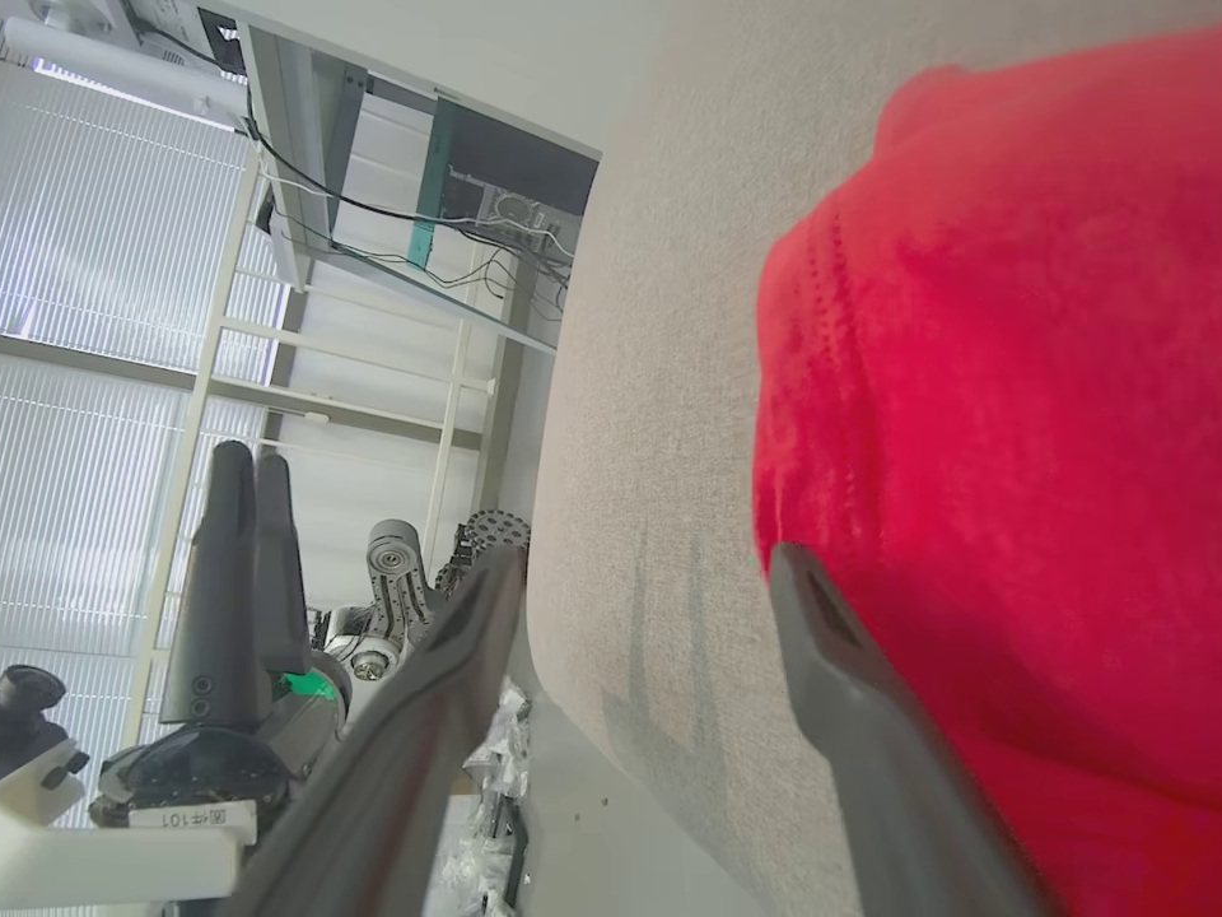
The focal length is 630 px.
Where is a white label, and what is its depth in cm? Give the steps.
Location: (228, 817)
Opposite edges: (129, 822), (256, 822)
Apparent size = 256 − 129 = 127 px
True size ≈ 3.0 cm
Distance = focal length × true size / apparent size = 630 × 3.0 / 127 = 14.9 cm
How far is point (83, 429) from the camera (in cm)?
203.5
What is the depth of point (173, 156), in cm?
205.7
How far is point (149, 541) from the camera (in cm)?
211.9
